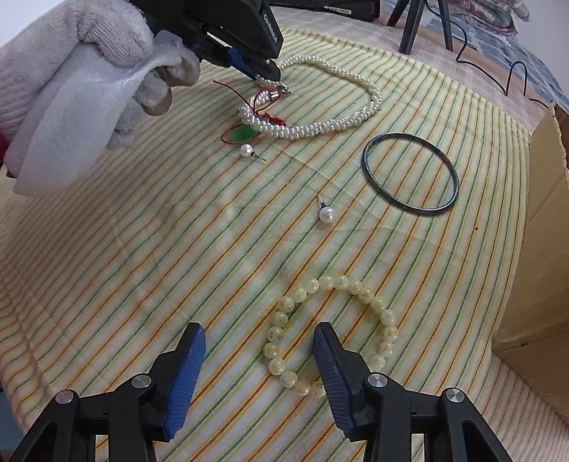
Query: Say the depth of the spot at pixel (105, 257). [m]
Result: I'd estimate 0.14 metres.
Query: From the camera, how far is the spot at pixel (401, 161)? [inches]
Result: 6 inches, roughly.
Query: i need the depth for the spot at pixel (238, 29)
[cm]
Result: It's 14 centimetres away.
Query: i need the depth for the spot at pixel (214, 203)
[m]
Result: I'd estimate 0.15 metres.
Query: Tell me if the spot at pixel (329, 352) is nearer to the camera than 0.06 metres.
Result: No.
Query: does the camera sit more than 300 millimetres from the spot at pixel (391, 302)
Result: No.
